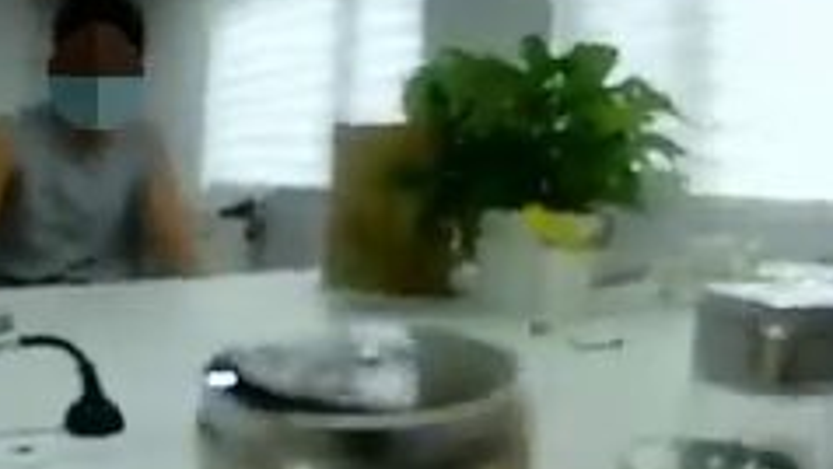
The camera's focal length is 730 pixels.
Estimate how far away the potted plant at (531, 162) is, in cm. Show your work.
Physical span ≈ 31.7 cm
Opposite edges: (413, 76), (603, 214)
Apparent span = √((603 − 413)² + (214 − 76)²) = 235 px
Depth = focal length × physical span / apparent span = 730 × 31.7 / 235 = 98.5 cm
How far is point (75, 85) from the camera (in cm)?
143.1
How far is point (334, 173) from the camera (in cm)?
110.4
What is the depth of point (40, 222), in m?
1.501
